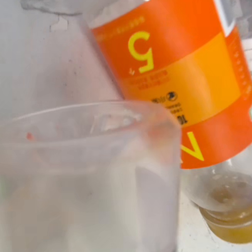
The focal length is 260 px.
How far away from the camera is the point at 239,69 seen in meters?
0.12

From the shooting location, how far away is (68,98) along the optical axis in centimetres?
13.6

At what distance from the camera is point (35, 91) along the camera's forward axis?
0.13m

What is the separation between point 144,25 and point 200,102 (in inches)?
1.44

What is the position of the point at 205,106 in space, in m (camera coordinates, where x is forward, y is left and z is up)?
(0.112, -0.031, 0.007)

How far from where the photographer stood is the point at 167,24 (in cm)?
9.8

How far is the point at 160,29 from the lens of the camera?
3.86 inches

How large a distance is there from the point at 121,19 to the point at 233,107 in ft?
0.19

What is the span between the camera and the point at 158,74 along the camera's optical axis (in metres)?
0.11

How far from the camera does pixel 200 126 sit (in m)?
0.12

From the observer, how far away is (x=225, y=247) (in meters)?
0.22

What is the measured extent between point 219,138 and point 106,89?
6.4cm

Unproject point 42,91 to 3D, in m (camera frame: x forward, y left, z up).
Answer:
(0.128, 0.043, 0.016)

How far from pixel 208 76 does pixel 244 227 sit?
95 millimetres
